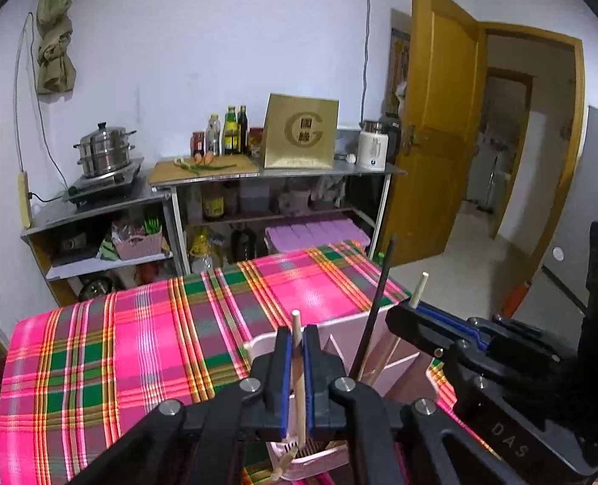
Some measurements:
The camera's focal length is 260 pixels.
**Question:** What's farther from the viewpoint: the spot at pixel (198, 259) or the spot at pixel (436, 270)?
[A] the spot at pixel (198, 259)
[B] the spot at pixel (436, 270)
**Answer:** B

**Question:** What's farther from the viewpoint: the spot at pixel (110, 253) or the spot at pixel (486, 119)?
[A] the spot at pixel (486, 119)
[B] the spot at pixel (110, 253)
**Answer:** A

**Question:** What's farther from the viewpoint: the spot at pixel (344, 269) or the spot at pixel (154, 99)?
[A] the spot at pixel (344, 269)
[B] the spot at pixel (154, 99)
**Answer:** B

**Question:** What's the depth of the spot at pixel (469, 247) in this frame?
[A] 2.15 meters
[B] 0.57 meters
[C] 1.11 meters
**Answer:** A

